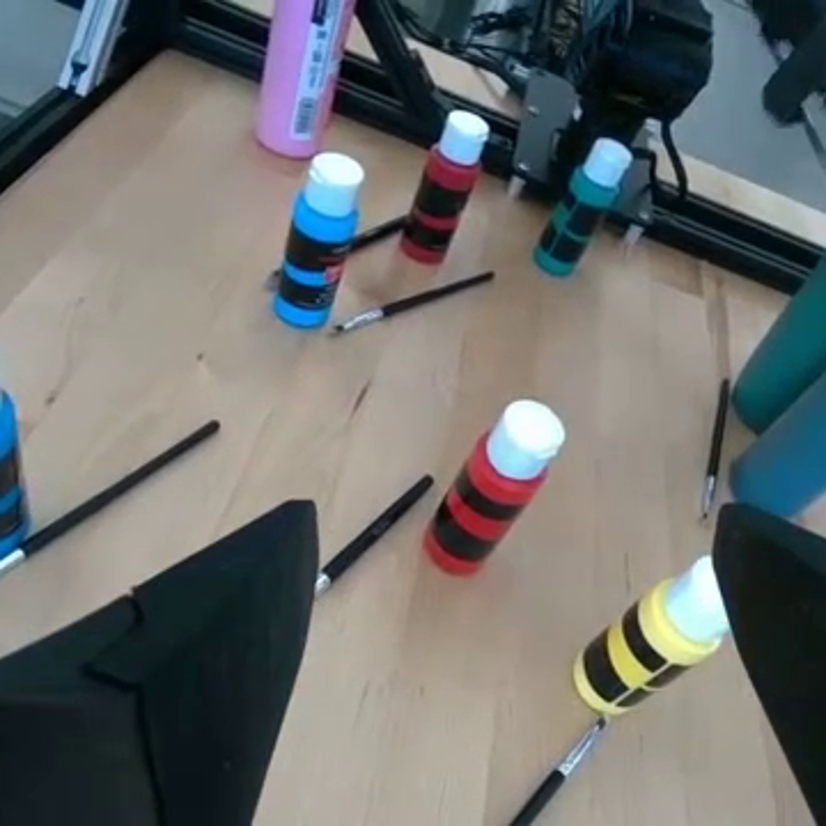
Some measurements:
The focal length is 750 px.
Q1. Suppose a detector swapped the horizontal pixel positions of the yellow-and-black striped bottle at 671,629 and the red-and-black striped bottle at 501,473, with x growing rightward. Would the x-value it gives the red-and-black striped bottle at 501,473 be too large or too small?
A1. too large

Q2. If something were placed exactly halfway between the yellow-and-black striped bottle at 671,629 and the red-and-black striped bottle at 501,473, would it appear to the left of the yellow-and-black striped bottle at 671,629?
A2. yes

